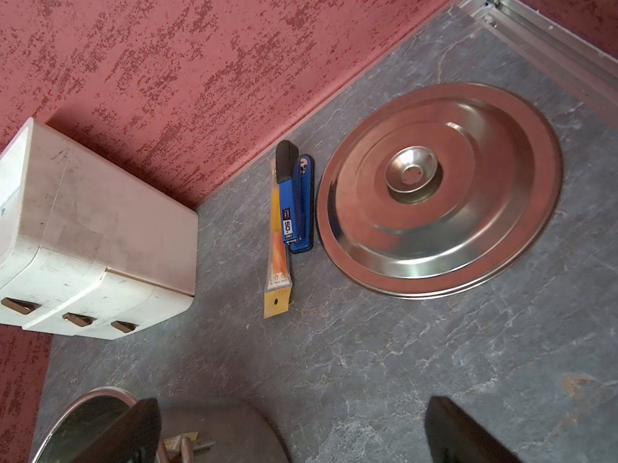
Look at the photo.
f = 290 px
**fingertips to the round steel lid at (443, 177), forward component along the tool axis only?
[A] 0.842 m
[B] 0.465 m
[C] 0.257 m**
C

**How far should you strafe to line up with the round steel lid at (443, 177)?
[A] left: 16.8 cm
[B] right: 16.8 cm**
B

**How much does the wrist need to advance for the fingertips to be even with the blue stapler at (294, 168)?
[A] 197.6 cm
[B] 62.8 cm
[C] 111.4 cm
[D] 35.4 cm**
D

